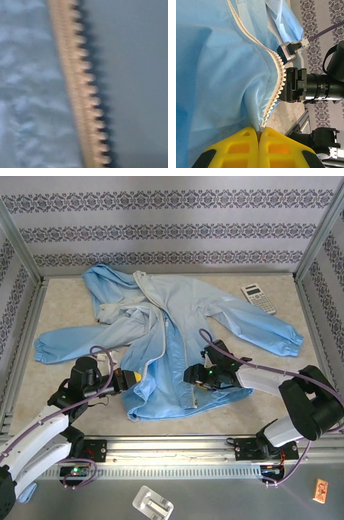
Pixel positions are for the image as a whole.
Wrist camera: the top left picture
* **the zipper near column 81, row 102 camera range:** 8.5cm
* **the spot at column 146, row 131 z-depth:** 8.0cm
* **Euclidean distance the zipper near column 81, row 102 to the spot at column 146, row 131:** 1.9cm
